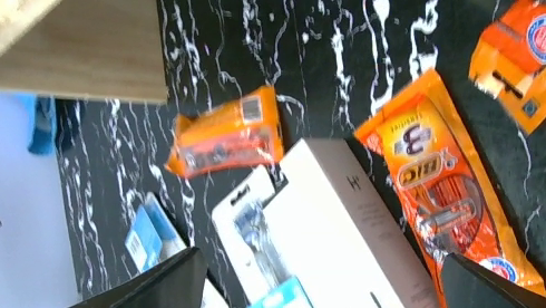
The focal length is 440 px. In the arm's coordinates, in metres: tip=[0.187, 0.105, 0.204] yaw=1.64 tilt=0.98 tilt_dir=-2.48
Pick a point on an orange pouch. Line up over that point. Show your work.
Orange pouch: at (454, 212)
Where the gripper would land: (496, 204)
Offset right in the image ≈ -0.025 m
Offset up in the image ≈ -0.006 m
Image right, in the arm's axes = (cos(yaw), sin(yaw)) = (cos(1.64), sin(1.64)) = (-0.069, 0.998)
Image up, in the arm's axes = (-sin(yaw), cos(yaw)) = (-0.998, -0.069)
Move = offset right * image right + offset up * image up = -0.025 * (-0.069, 0.998) + (-0.006) * (-0.998, -0.069) = (0.008, -0.025) m
Goal = tip + move = (0.187, 0.105) + (0.008, -0.025) = (0.195, 0.080) m
Length of the move = sqrt(0.008^2 + (-0.025)^2) = 0.026 m
Lined up already (within 0.02 m)? 0.026 >= 0.02, so no
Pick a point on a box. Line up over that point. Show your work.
Box: at (369, 290)
Where the gripper would land: (496, 204)
Offset right in the image ≈ -0.070 m
Offset up in the image ≈ -0.060 m
Image right, in the arm's axes = (cos(yaw), sin(yaw)) = (cos(1.64), sin(1.64)) = (-0.069, 0.998)
Image up, in the arm's axes = (-sin(yaw), cos(yaw)) = (-0.998, -0.069)
Move = offset right * image right + offset up * image up = -0.070 * (-0.069, 0.998) + (-0.060) * (-0.998, -0.069) = (0.065, -0.066) m
Goal = tip + move = (0.187, 0.105) + (0.065, -0.066) = (0.252, 0.039) m
Length of the move = sqrt(0.065^2 + (-0.066)^2) = 0.093 m
Lined up already (within 0.02 m)? 0.093 >= 0.02, so no
